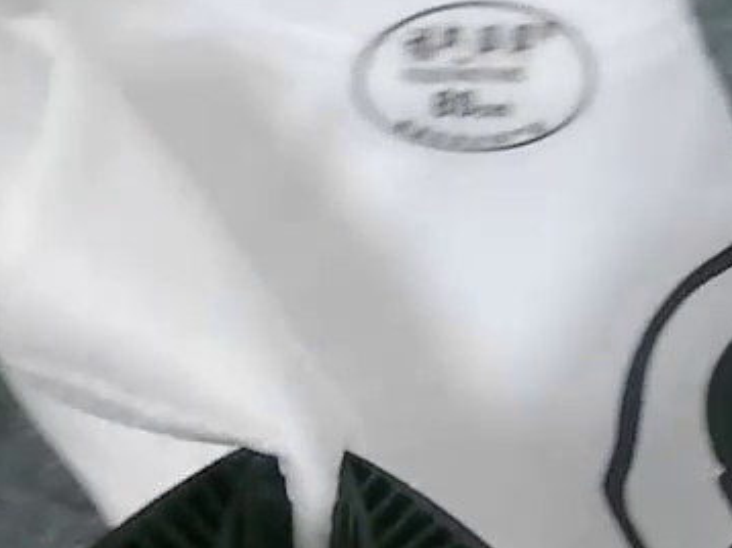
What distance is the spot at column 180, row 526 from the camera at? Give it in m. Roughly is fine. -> about 0.11m
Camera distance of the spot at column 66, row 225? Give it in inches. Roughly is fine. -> about 6in
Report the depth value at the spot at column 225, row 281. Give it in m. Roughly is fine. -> about 0.14m
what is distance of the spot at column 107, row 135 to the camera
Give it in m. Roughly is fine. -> about 0.14m
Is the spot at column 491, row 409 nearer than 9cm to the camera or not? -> no
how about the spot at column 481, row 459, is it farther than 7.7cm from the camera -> yes
